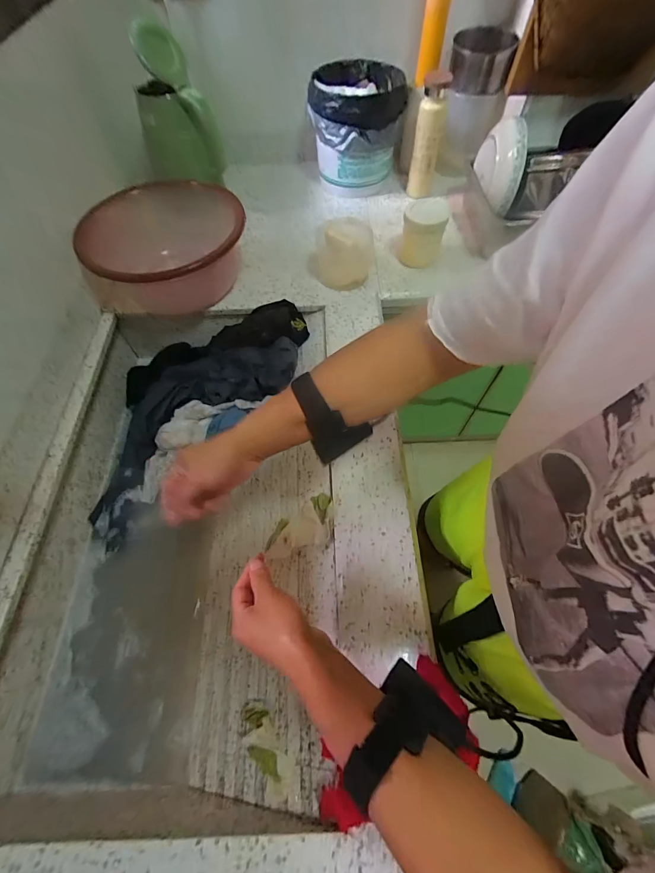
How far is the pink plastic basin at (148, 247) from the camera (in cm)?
70.5
